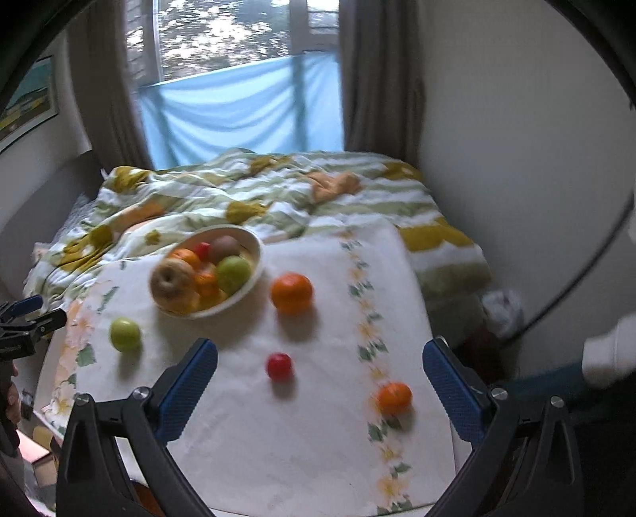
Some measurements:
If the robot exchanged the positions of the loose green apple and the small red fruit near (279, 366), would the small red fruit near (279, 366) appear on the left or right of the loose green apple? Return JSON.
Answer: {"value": "left"}
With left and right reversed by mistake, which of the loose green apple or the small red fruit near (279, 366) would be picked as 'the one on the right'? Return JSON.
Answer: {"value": "the loose green apple"}
